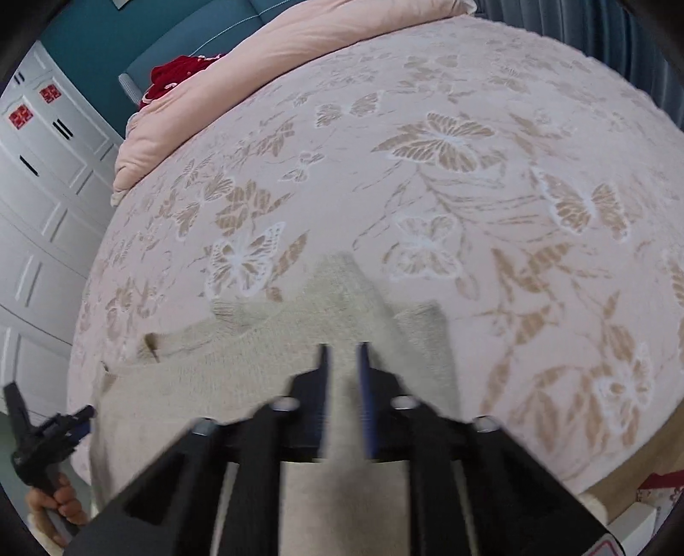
At what distance from the camera does point <462, 321> appear? (Unit: centimeters) 17.4
If I'm looking through this camera, how far away is point <478, 269>? (Unit: centimeters) 18.6
What is the depth value of point <515, 256>? (Unit: centimeters) 17.8
How far away does point <173, 364> sit from the point where this was shot? (Unit: centimeters) 22.9
What's the z-distance of point <486, 140> from the camera? (Unit: centimeters) 23.8
What's the camera depth reading for point <277, 171>? (Unit: centimeters) 33.8
Work out how far point <515, 256> is from point <486, 140>. (Unit: centimeters) 15.9
Could you work out the distance between point <342, 147> and point <277, 171>? (Unit: centimeters) 9.6
